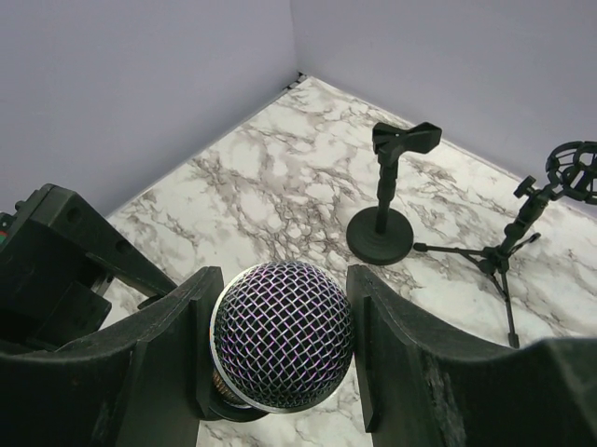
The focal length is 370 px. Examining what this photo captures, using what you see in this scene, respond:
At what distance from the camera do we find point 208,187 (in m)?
0.714

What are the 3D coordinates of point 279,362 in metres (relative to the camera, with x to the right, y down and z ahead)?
(-0.006, 0.040, 0.107)

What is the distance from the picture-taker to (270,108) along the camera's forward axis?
0.830 meters

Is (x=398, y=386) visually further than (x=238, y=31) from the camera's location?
No

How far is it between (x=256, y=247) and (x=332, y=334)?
1.711 feet

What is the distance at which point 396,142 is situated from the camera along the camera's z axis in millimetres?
426

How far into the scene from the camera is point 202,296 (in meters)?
0.113

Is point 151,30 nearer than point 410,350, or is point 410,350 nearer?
point 410,350

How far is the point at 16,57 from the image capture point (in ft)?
1.642

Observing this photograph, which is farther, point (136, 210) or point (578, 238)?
point (136, 210)

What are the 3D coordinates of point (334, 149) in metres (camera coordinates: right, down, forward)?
(0.067, -0.153, 0.738)

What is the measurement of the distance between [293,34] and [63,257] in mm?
800

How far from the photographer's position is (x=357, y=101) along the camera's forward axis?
0.816m

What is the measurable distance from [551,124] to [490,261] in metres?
0.249

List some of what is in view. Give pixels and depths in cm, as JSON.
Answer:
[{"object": "tripod", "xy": [508, 256], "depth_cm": 49.7}]

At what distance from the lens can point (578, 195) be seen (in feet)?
1.312

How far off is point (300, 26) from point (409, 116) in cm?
32.2

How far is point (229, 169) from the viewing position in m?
0.737
